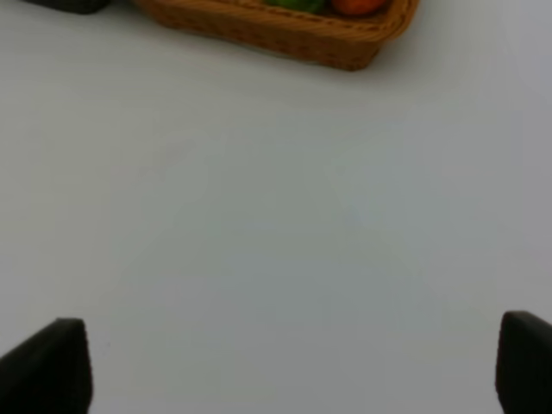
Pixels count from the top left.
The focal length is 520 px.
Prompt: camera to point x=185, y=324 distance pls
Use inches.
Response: 14.6 inches.

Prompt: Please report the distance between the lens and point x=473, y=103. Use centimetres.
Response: 49.3 centimetres.

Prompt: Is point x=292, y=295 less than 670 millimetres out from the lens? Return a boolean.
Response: True

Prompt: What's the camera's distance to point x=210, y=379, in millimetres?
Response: 352 millimetres.

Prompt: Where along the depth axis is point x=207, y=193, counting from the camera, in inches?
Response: 17.0 inches.

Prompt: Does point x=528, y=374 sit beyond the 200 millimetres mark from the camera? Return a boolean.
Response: False

